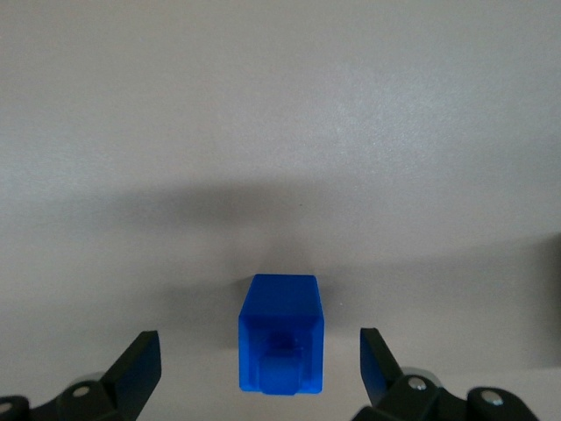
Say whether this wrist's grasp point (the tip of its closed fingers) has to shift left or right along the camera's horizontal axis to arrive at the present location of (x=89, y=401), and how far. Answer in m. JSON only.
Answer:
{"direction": "left", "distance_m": 0.044}

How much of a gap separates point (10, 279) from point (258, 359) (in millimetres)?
209

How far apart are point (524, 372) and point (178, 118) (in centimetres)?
31.1

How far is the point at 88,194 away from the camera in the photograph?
0.788 ft

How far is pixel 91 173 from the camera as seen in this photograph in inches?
9.36

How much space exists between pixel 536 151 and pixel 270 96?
0.183 metres

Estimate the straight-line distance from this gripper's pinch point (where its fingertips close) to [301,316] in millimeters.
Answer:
30

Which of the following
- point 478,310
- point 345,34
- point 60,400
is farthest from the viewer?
point 478,310

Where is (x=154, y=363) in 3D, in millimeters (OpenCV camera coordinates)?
(-52, 61, 135)

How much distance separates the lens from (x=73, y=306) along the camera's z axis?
253mm

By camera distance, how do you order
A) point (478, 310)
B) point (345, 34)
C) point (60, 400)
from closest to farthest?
point (60, 400), point (345, 34), point (478, 310)

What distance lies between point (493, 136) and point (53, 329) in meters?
0.349

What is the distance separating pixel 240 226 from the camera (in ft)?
0.787

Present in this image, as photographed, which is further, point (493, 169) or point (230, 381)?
point (230, 381)

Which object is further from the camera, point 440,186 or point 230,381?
point 230,381

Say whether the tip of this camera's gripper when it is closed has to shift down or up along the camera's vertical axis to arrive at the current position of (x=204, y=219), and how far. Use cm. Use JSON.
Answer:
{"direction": "up", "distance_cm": 4.7}

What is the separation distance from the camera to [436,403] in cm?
8.8

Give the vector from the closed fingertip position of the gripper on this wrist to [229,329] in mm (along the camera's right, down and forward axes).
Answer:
(-31, 35, 96)

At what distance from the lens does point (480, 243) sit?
0.773 feet

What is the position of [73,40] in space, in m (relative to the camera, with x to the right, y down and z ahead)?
(-0.142, -0.115, 0.225)

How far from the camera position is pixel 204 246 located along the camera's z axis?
9.55 inches

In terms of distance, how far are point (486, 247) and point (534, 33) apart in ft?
0.467

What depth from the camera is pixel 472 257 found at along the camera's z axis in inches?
9.34

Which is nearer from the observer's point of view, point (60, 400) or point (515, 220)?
point (60, 400)

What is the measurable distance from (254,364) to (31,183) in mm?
205

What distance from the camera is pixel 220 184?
236 mm

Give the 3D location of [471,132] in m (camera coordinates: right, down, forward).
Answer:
(0.125, -0.053, 0.225)
